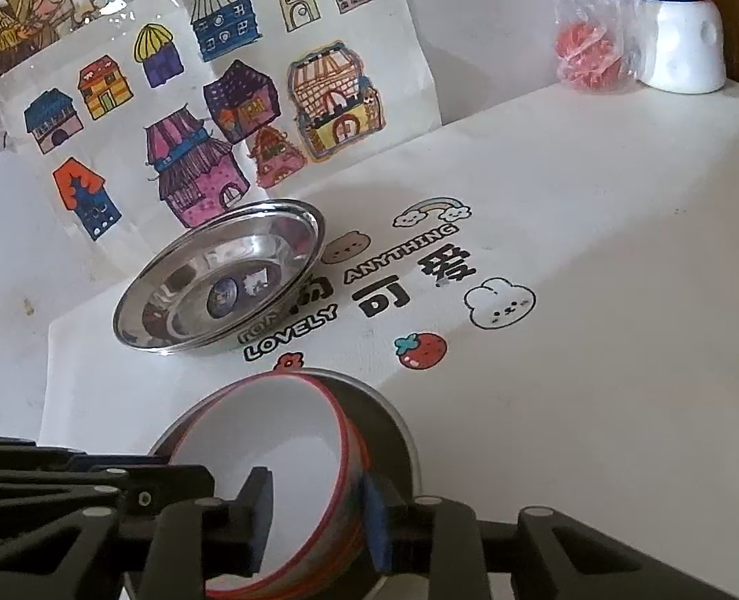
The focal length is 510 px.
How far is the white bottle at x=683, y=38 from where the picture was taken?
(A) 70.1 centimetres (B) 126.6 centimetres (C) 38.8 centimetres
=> (C) 38.8 centimetres
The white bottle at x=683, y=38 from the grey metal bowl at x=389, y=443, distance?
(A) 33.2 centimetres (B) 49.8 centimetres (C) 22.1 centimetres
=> (B) 49.8 centimetres
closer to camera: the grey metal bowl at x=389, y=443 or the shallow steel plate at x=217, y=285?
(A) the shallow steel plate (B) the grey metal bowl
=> (B) the grey metal bowl
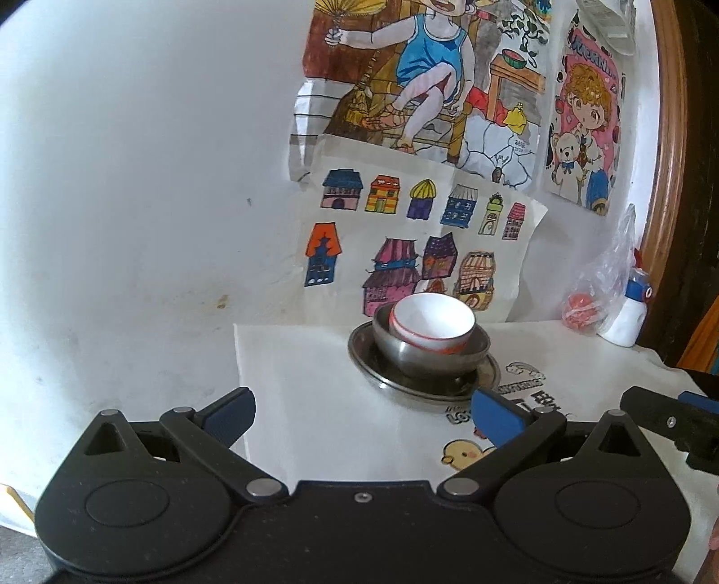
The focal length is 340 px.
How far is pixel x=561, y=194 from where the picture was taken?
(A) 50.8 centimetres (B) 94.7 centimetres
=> (A) 50.8 centimetres
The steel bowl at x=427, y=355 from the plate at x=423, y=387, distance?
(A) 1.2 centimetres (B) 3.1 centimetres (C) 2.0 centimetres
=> (B) 3.1 centimetres
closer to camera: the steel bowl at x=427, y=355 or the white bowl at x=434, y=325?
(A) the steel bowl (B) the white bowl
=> (A) the steel bowl
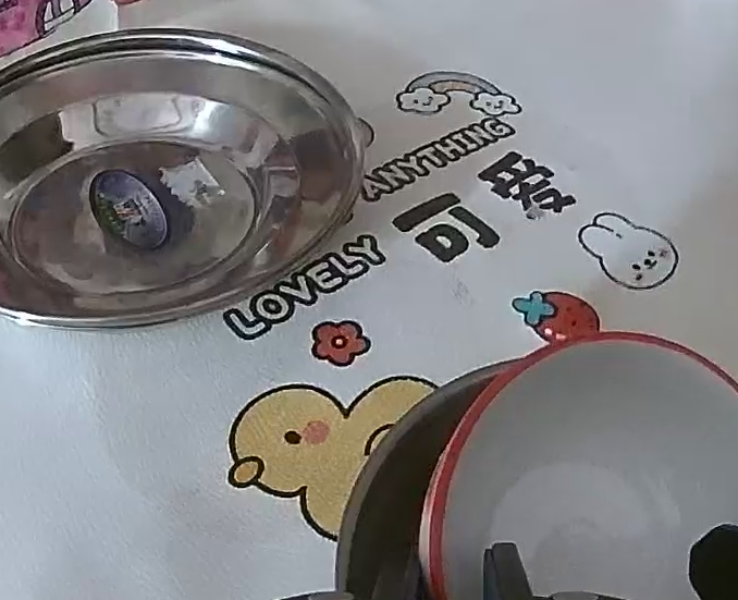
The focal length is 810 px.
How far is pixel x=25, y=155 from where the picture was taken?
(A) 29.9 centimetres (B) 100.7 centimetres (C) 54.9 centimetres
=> (A) 29.9 centimetres
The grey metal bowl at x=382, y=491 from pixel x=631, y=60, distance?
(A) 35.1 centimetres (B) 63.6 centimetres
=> (A) 35.1 centimetres
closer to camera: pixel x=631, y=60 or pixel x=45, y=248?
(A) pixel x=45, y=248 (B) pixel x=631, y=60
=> (A) pixel x=45, y=248
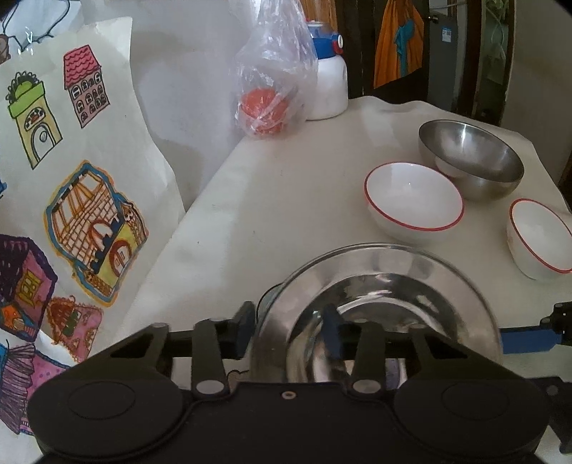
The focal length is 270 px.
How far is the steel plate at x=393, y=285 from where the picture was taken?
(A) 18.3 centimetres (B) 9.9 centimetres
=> (A) 18.3 centimetres
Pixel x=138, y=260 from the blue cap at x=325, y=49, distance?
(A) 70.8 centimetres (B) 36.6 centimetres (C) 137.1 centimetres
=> (B) 36.6 centimetres
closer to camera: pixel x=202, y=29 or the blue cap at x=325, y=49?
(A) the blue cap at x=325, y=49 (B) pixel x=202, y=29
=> (B) pixel x=202, y=29
